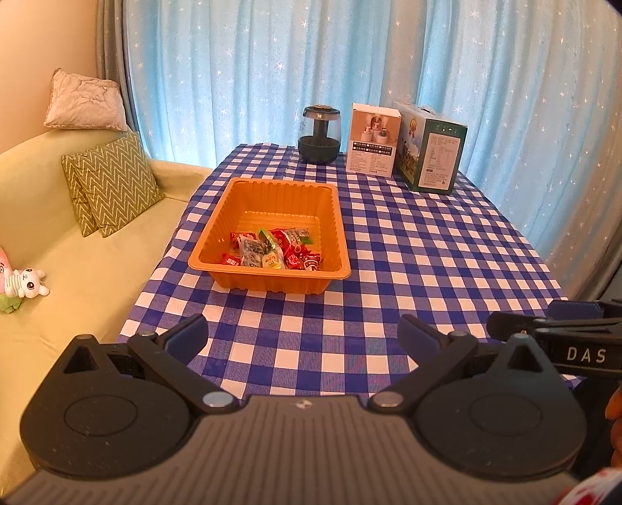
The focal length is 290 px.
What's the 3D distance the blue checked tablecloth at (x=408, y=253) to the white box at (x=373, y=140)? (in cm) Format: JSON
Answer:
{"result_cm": 37.4}
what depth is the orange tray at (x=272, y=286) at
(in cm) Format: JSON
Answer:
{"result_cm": 40.9}
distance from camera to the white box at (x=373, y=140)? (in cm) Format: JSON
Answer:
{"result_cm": 74.1}
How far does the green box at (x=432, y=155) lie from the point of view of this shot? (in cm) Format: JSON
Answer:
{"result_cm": 66.9}
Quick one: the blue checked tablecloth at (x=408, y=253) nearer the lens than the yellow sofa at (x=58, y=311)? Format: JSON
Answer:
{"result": true}
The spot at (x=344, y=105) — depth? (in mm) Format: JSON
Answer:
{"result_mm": 1002}
